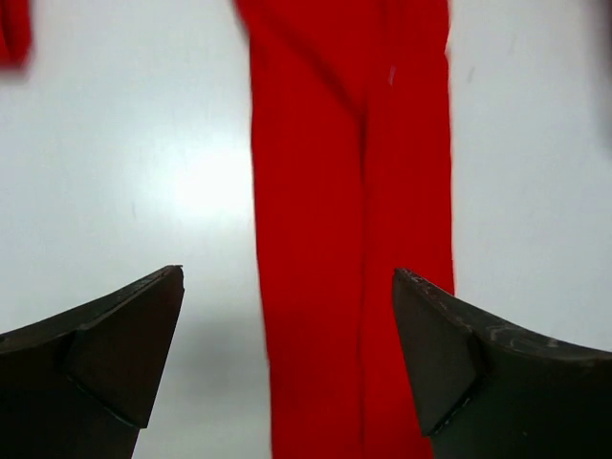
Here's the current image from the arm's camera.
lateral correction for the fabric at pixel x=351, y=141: Right.
